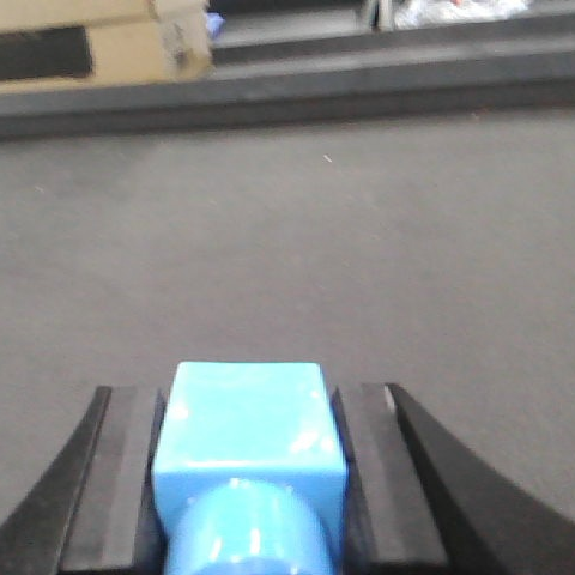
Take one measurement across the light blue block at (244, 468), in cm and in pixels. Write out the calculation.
Physical size: about 2.8 cm
Endpoints: (153, 468), (345, 468)
Apparent size = 345 - 153 = 192 px
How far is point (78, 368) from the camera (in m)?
0.521
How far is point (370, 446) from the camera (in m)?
0.093
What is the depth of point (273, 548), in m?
0.077
